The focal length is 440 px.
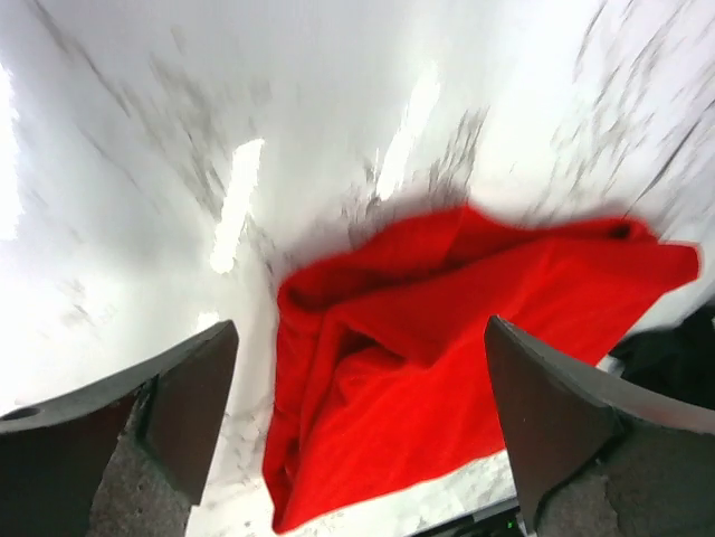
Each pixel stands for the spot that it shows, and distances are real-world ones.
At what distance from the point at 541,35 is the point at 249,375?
0.643 feet

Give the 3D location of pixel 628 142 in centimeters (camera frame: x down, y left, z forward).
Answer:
(-6.7, -13.9, 22.7)

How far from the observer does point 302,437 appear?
231mm

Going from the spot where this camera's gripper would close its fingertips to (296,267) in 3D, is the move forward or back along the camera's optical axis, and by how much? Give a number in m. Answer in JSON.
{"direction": "forward", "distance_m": 0.037}

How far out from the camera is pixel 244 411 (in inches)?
9.27

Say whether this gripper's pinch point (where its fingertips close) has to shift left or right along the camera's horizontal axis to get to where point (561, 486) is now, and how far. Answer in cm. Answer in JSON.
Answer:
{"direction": "right", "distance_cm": 4.3}

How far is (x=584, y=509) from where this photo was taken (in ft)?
0.265

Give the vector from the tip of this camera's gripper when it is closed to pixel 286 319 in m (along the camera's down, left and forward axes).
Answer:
(0.002, 0.031, 0.035)

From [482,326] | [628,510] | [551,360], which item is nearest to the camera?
[628,510]

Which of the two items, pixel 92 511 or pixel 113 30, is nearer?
pixel 92 511

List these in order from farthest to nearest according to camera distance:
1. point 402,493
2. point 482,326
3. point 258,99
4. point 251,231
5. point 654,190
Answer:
point 402,493 > point 654,190 > point 482,326 > point 251,231 > point 258,99

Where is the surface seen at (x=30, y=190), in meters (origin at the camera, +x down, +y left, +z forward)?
(-0.023, 0.096, 0.125)

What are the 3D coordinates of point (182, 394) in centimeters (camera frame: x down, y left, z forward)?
(2.9, 4.2, 10.2)

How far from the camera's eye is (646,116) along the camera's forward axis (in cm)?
22.0

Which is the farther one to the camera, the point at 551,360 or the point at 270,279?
the point at 270,279

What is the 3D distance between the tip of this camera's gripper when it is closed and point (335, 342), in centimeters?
4.2

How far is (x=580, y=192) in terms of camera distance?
23.8 centimetres

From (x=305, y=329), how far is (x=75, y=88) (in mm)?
113

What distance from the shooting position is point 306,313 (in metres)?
0.181

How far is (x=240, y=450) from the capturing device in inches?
10.17

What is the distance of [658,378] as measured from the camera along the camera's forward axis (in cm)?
44.7

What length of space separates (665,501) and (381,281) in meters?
0.145

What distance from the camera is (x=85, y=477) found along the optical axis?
2.63 inches

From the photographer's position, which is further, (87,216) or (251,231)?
(251,231)

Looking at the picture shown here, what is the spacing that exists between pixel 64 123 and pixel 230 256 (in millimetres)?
69

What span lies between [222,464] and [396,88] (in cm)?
23.1

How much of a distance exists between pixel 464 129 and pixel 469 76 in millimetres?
21
